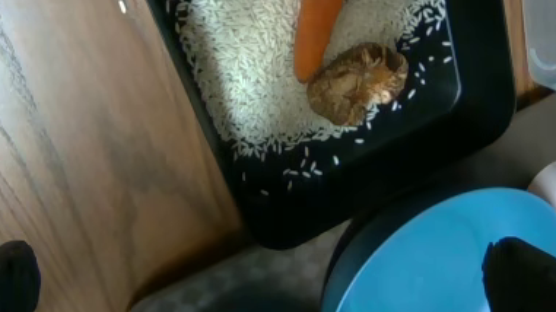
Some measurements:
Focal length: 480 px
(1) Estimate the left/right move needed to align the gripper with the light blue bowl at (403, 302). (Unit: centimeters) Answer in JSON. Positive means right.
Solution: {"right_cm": 11.0}
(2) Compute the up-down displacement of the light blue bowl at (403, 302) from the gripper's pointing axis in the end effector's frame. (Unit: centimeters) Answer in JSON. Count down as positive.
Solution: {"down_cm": 23.6}
